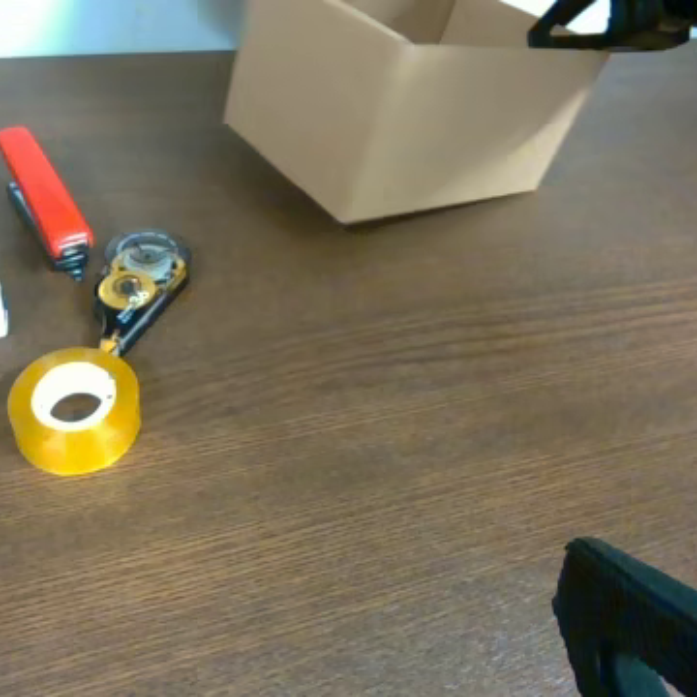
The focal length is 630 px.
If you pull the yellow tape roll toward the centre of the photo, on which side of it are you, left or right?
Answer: Right.
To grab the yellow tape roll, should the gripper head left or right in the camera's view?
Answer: Left.
